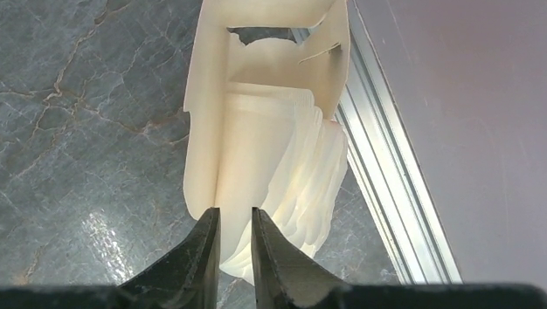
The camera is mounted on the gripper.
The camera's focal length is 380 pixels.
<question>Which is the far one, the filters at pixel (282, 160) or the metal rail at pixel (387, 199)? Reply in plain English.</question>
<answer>Of the two, the filters at pixel (282, 160) and the metal rail at pixel (387, 199), the farther is the metal rail.</answer>
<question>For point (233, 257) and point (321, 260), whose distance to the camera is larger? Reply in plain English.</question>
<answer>Between point (233, 257) and point (321, 260), the object deeper in the scene is point (321, 260).</answer>
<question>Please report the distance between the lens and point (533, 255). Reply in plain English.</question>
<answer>Point (533, 255) lies at roughly 9.2 inches from the camera.</answer>
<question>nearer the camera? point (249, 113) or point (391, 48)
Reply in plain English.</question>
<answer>Between point (249, 113) and point (391, 48), the one that comes first in depth is point (249, 113).</answer>
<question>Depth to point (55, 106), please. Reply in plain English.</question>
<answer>Point (55, 106) appears at a camera distance of 10.0 inches.</answer>
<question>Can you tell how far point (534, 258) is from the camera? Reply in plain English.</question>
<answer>Point (534, 258) appears at a camera distance of 9.2 inches.</answer>
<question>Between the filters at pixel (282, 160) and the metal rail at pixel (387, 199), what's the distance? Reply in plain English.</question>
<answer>Straight-line distance, the filters at pixel (282, 160) to the metal rail at pixel (387, 199): 5.3 inches.</answer>
